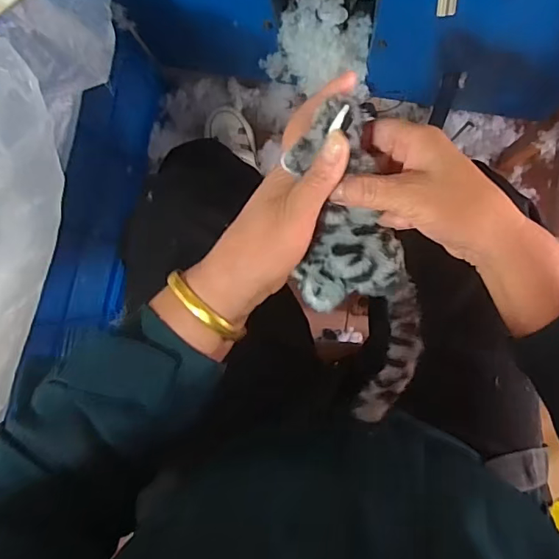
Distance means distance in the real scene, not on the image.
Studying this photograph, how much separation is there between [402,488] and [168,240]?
341mm

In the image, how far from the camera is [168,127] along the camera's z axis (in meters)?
0.983

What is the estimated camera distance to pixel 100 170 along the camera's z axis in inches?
32.10

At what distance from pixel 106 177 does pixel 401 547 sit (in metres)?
0.764

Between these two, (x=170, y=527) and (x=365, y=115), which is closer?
(x=170, y=527)

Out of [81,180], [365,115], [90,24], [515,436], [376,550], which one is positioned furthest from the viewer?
[81,180]

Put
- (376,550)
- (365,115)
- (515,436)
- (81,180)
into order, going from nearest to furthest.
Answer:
1. (376,550)
2. (365,115)
3. (515,436)
4. (81,180)

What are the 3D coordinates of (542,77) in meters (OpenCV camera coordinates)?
(0.478, -0.368, 0.784)

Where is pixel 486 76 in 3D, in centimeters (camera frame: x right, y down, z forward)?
(38.3, -37.6, 81.3)

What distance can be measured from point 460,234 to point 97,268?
693 millimetres

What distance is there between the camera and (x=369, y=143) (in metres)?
0.316

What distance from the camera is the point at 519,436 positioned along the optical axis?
1.414ft

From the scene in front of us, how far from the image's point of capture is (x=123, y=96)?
0.827 m

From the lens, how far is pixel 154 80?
0.912m

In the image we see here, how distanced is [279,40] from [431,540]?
72.8cm

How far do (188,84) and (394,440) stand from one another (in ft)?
2.747

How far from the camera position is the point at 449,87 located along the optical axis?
0.766 meters

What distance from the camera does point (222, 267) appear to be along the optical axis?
30.3 centimetres

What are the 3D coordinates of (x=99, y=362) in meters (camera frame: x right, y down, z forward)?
(-0.103, 0.047, 0.311)

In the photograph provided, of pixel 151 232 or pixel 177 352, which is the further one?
pixel 151 232

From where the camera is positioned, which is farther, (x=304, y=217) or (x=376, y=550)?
(x=304, y=217)

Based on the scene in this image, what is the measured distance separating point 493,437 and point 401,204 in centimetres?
26.9

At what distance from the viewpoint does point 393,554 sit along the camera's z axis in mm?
214
